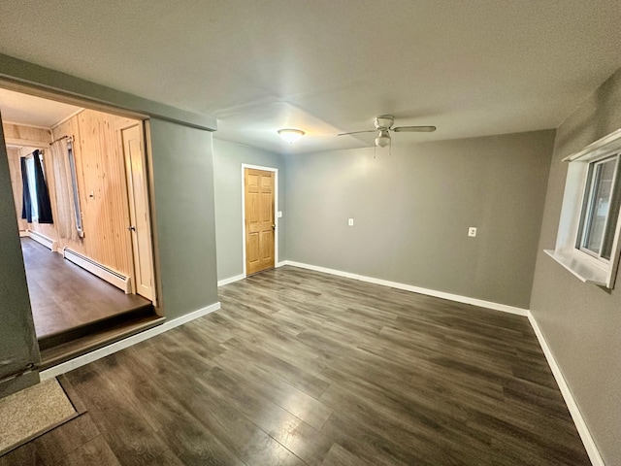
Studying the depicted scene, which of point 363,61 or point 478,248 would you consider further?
point 478,248

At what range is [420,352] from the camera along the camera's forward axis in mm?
2555

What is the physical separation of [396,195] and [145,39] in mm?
3691

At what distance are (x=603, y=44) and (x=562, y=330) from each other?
2.19 metres

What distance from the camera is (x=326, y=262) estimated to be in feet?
17.0

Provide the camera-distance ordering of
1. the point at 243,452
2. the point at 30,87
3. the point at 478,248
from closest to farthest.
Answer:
the point at 243,452 → the point at 30,87 → the point at 478,248

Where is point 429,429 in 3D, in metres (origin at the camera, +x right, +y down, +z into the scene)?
(0.81, 1.34, 1.70)

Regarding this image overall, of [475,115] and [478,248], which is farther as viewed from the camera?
[478,248]

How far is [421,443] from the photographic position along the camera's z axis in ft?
5.27

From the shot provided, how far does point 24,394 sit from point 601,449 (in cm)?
391

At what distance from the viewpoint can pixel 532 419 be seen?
1.79 meters

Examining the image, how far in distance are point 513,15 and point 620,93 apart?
116cm

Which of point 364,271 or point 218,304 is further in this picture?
point 364,271

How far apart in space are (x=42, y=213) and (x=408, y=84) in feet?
22.4

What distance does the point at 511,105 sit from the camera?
92.2 inches

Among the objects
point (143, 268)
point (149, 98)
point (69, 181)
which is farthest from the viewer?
point (69, 181)

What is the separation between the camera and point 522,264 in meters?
3.36

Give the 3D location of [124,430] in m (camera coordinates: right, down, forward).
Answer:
(-1.22, 1.30, 1.65)

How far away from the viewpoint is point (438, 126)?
3.10 metres

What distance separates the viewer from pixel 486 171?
3477 millimetres

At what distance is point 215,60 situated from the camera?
1697 millimetres

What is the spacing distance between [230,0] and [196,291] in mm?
2901

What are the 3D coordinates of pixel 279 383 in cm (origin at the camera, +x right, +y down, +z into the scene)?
(-26, 126, 210)
